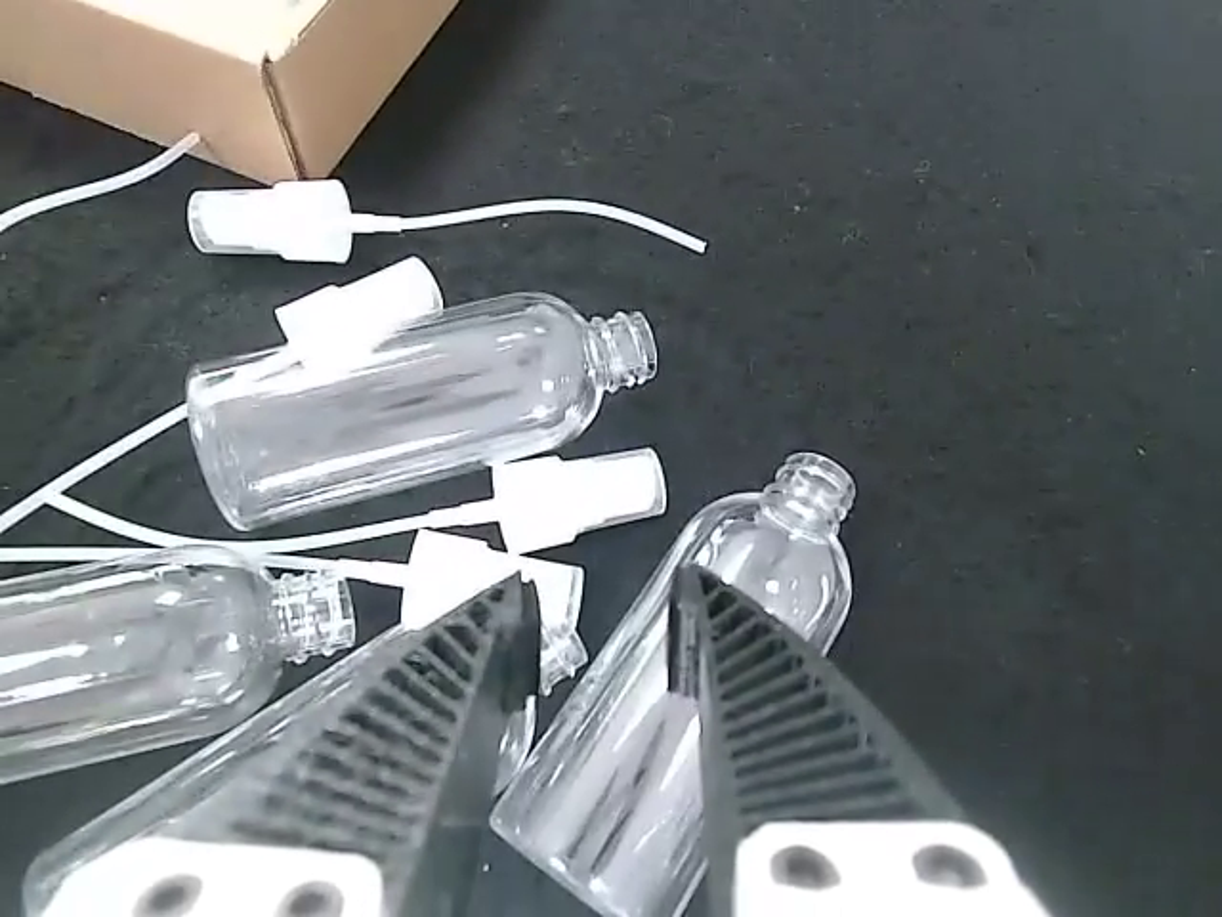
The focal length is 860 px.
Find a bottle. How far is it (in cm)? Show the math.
Pixel: (302, 430)
Edge pixels: (197, 455), (654, 340)
Size in pixels = √((654 - 197)² + (455 - 340)²) = 471 px
Actual size ≈ 11.6 cm
Distance = focal length · actual size / size in pixels = 860 · 11.6 / 471 = 21.2 cm
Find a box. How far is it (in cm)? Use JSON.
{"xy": [277, 81], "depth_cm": 23.0}
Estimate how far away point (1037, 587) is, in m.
0.225
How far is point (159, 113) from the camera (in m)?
0.255
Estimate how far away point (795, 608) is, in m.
0.188
